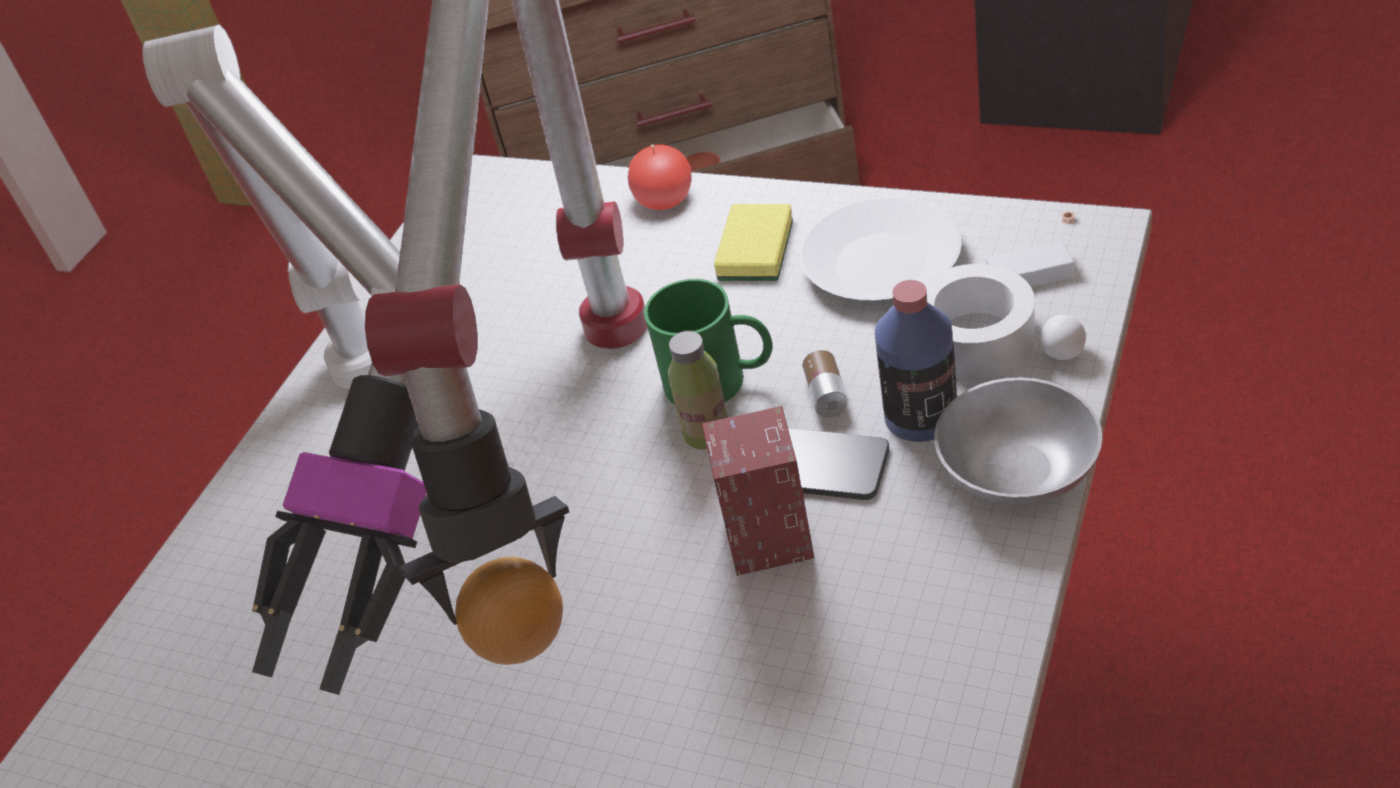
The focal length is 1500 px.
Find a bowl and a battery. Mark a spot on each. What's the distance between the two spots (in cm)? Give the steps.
Bowl: at (1018, 441), depth ≈ 136.3 cm
Battery: at (825, 383), depth ≈ 141.7 cm
Difference in the image plane ≈ 17.9 cm
Depth difference = 141.7 − 136.3 = 5.4 cm
Straight-line distance = √(difference in the image plane² + depth difference²) = √(17.9² + 5.4²) = 18.7 cm
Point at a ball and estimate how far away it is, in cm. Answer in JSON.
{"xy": [1063, 337], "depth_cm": 140.3}
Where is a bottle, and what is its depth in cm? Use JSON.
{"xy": [694, 387], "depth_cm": 137.2}
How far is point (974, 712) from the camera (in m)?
1.175
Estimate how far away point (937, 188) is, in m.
2.740
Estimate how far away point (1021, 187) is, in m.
2.701
